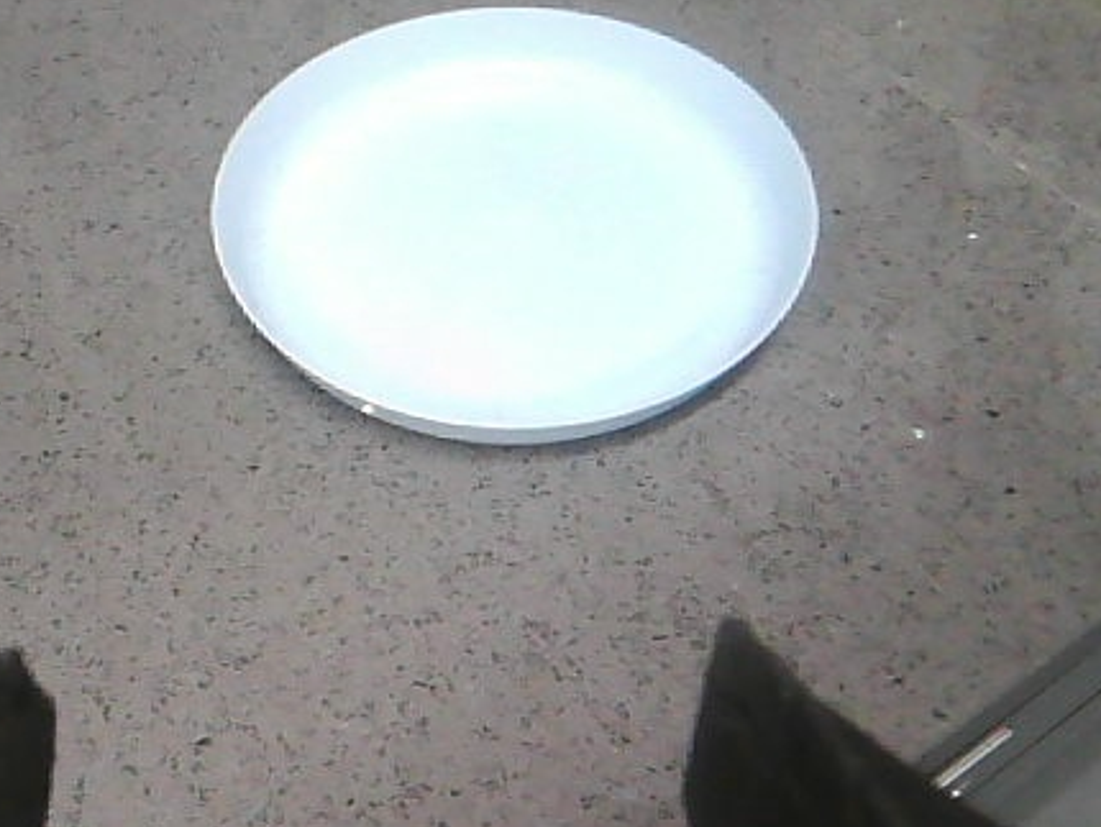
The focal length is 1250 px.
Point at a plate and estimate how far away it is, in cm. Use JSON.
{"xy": [508, 224], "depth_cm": 39.9}
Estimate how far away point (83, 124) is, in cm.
44.6
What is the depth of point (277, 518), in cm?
34.3
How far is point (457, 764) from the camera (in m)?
0.30
